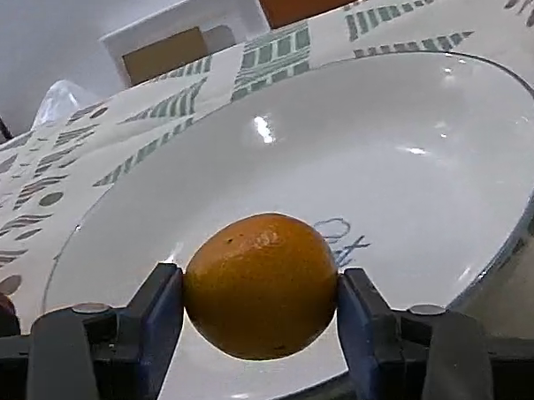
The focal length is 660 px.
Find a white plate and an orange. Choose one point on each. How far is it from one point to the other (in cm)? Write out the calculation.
White plate: at (413, 158), depth ≈ 27.8 cm
Orange: at (261, 282), depth ≈ 12.5 cm
Gap across the image ≈ 6.6 cm
Depth gap = 27.8 − 12.5 = 15.3 cm
Straight-line distance = √(gap across the image² + depth gap²) = √(6.6² + 15.3²) = 16.7 cm
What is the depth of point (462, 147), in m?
0.255
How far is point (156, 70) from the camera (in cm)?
185.1
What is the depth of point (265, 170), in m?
0.320
